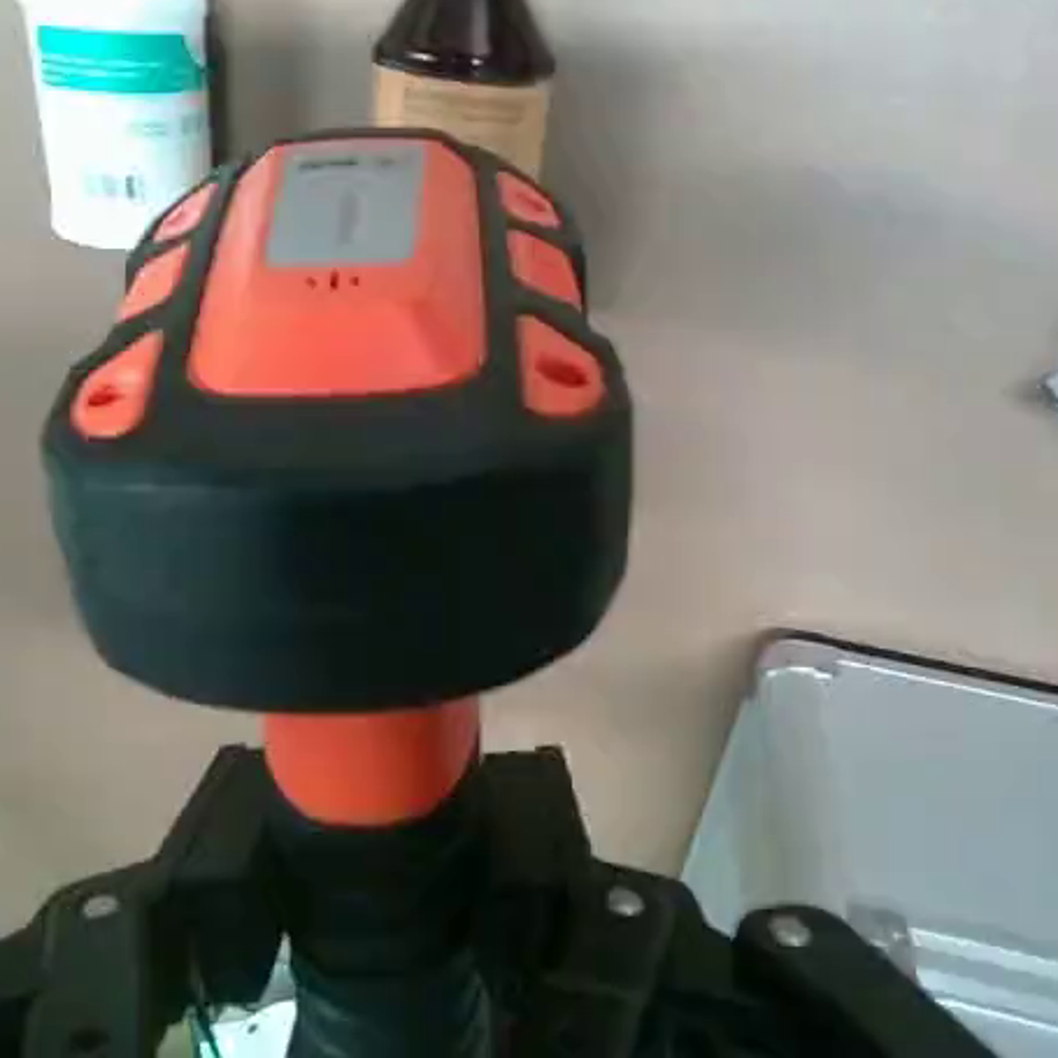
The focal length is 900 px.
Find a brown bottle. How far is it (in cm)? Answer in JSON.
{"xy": [463, 70], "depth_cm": 20.5}
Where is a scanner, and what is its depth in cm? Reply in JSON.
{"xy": [340, 419], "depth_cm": 7.8}
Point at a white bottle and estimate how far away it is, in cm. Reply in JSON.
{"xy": [119, 80], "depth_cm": 22.2}
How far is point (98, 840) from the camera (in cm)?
45.7
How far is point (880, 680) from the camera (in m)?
0.288
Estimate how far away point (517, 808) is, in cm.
12.3
